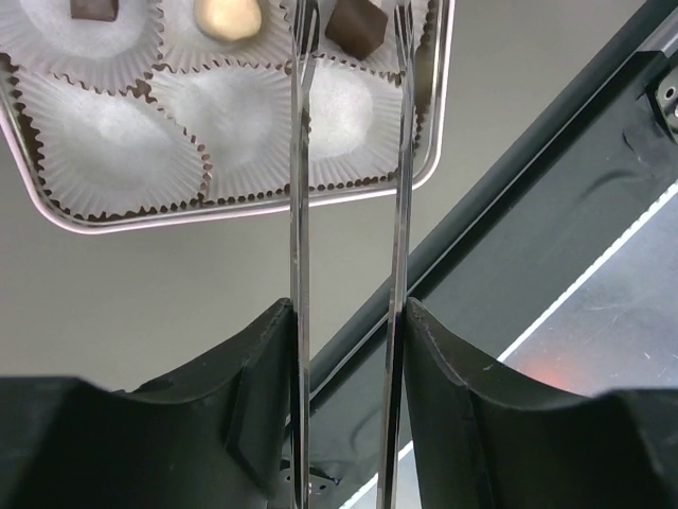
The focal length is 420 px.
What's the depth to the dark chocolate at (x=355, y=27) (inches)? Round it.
It's about 8 inches away.
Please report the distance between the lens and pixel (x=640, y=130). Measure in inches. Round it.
About 12 inches from the camera.
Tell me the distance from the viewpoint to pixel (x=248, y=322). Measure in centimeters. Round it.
It's 29 centimeters away.
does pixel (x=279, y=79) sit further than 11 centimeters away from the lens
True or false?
true
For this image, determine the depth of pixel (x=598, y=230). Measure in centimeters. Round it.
Approximately 35 centimeters.
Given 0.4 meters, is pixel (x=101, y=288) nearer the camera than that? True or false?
true
